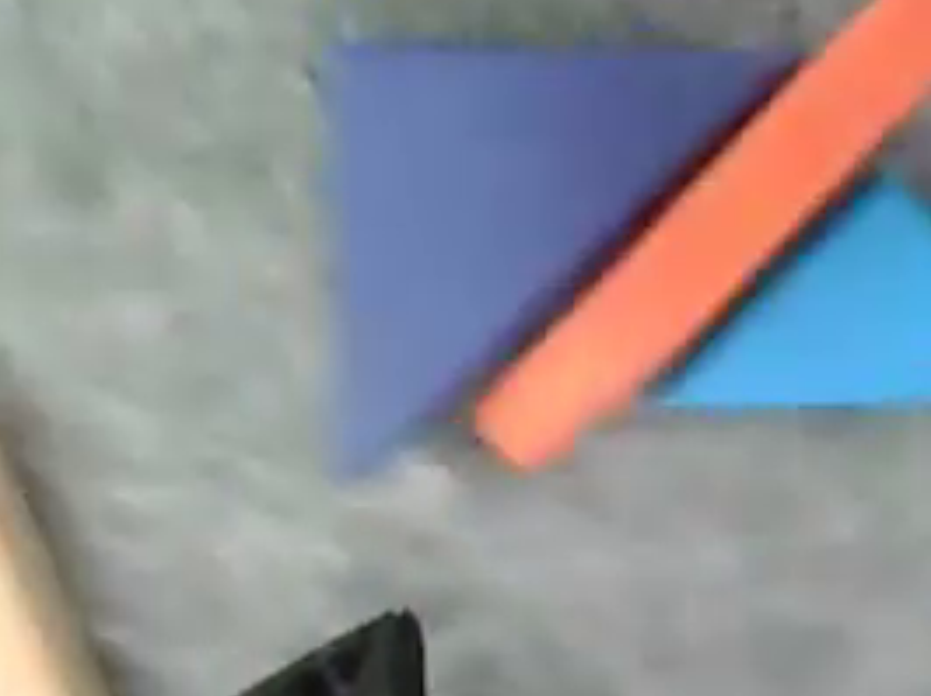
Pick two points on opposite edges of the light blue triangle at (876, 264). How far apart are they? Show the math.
True span ≈ 2.4 cm
Edges: (876, 180), (876, 407)
Span in the image = 407 - 180 = 227 px
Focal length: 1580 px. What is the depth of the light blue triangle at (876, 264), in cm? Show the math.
Depth = focal length · true span / span in the image = 1580 · 2.4 / 227 = 16.7 cm
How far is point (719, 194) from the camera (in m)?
0.160
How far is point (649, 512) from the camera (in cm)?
18.5
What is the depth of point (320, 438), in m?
0.189
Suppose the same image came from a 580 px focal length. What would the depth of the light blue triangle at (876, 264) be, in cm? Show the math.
Depth = focal length · true span / span in the image = 580 · 2.4 / 227 = 6.1 cm
